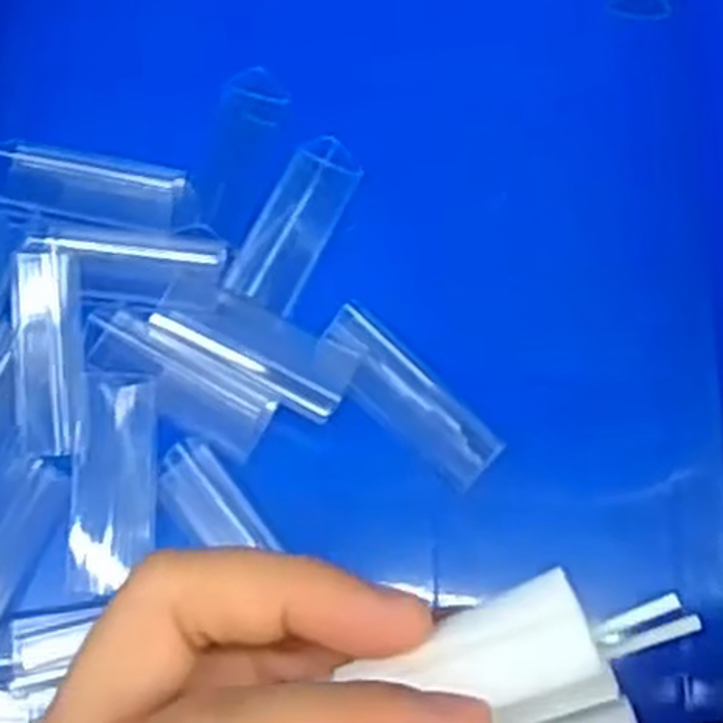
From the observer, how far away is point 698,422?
29.9 cm

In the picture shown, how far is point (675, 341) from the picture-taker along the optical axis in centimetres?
30.8

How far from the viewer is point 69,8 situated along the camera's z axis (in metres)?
0.329

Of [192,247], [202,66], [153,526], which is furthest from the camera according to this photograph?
[202,66]

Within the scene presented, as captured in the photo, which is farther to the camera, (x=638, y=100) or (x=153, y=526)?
(x=638, y=100)

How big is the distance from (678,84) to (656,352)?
0.085 m

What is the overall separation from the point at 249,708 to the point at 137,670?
0.105ft

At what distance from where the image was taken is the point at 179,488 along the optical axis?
0.285 m

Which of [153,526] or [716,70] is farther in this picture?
[716,70]

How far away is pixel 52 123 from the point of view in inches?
12.58

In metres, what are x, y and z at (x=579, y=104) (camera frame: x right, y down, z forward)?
(0.068, -0.081, 0.342)

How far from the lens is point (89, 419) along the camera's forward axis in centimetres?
28.9

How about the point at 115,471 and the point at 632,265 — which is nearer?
the point at 115,471

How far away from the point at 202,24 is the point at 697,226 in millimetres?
166

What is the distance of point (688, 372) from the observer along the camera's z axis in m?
0.304

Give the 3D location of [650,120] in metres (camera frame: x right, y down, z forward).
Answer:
(0.088, -0.074, 0.333)

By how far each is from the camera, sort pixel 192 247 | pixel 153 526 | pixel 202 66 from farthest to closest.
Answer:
pixel 202 66
pixel 192 247
pixel 153 526

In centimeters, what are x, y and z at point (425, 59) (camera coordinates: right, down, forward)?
(2.1, -9.9, 35.1)

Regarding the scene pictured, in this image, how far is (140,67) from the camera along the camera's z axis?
33.6cm

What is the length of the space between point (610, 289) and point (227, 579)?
0.163m

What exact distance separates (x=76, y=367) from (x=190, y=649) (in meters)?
0.110

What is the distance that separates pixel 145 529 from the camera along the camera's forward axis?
0.922 feet

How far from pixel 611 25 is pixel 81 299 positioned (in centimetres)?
18.6
